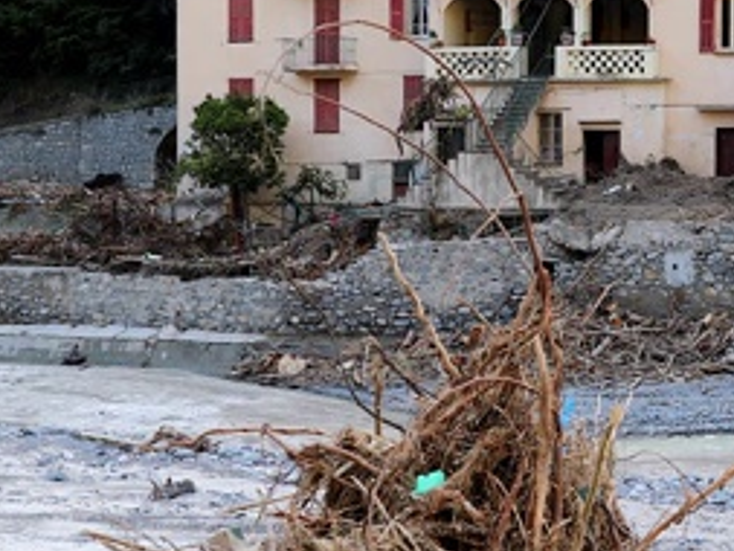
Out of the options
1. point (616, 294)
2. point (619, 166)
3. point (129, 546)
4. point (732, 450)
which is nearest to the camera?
point (129, 546)

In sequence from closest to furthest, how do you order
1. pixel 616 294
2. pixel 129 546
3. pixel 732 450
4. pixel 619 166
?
pixel 129 546 → pixel 732 450 → pixel 616 294 → pixel 619 166

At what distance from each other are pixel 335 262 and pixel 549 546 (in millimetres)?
30227

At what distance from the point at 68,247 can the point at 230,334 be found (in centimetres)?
597

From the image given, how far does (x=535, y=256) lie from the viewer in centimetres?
482

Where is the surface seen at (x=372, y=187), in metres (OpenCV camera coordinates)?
(0.12, -1.79, 42.62)

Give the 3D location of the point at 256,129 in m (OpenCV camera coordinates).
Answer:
(-1.97, -2.63, 37.95)

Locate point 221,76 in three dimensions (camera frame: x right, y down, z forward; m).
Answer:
(-3.14, -4.32, 46.05)

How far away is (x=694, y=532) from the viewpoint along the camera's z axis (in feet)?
53.5

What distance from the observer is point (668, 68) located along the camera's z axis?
40.4 metres

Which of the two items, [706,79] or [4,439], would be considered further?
[706,79]

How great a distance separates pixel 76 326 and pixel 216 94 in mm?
12450

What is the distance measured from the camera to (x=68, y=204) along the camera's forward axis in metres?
43.9

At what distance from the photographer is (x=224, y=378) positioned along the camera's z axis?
31.5 metres

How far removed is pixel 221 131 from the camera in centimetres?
3948

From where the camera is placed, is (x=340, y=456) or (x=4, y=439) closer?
(x=340, y=456)

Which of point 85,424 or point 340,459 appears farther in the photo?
point 85,424

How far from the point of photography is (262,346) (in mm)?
32027

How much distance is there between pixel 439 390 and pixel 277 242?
33.6m

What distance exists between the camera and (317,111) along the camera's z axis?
4282 cm

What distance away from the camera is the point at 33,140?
5396 cm

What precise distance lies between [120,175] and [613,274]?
23280mm

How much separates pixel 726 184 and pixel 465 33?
784 centimetres
